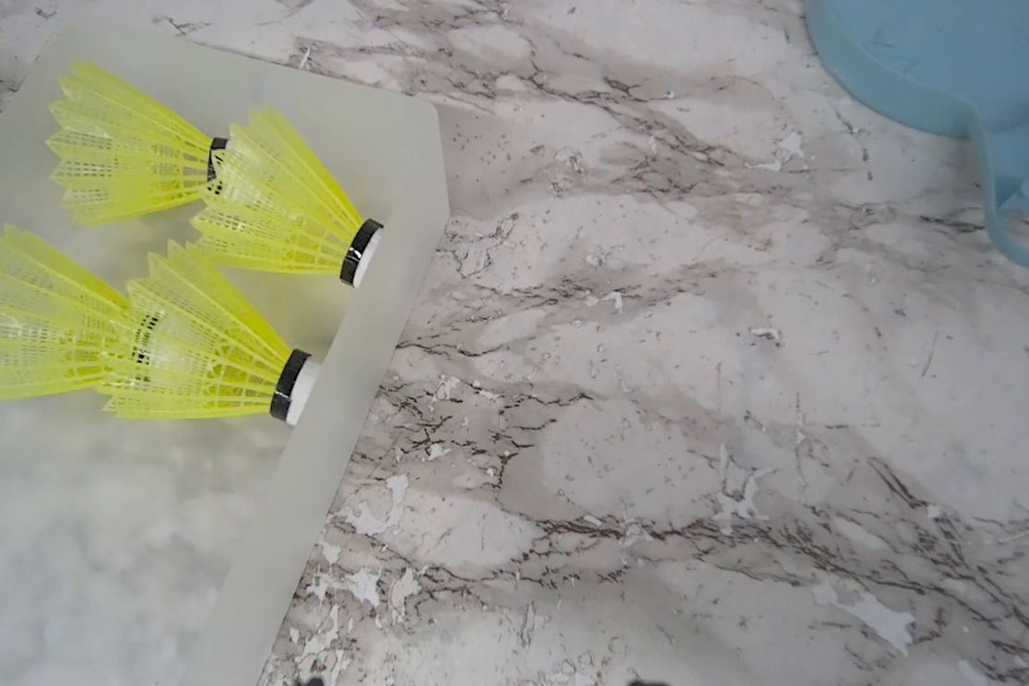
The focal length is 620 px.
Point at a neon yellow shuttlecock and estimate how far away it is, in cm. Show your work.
Position in the image: (134, 160)
Edges: (81, 223), (155, 101)
Apparent span = sqrt((155 - 81)**2 + (223 - 101)**2) = 143 px
Real span ~ 5.5 cm
Distance from the camera = focal length * real span / apparent span = 620 * 5.5 / 143 = 23.8 cm
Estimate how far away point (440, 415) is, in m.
0.246
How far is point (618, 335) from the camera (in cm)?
25.2
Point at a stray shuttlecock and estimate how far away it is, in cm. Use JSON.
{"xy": [202, 360], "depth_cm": 21.2}
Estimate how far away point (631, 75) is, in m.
0.299
